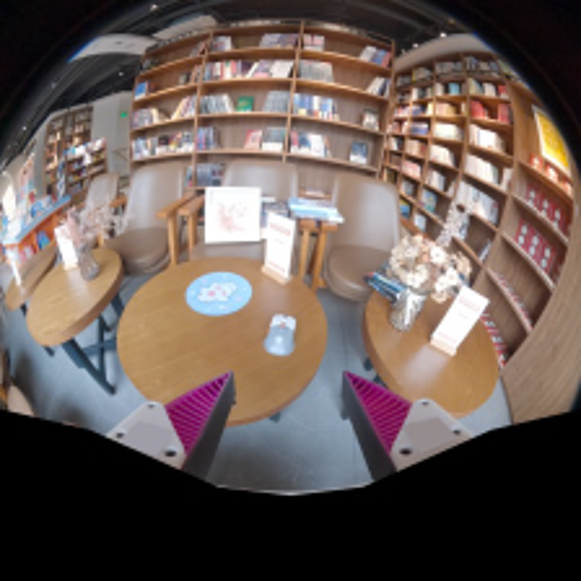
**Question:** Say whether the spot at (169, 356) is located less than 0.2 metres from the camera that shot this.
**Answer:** no

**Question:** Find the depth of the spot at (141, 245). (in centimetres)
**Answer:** 101.9 centimetres

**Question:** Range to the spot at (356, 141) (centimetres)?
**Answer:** 175.7 centimetres

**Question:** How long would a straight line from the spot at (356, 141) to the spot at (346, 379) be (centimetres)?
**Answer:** 226.4 centimetres

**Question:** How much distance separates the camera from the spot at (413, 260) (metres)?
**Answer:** 0.508 metres

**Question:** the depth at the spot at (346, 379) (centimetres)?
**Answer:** 13.8 centimetres

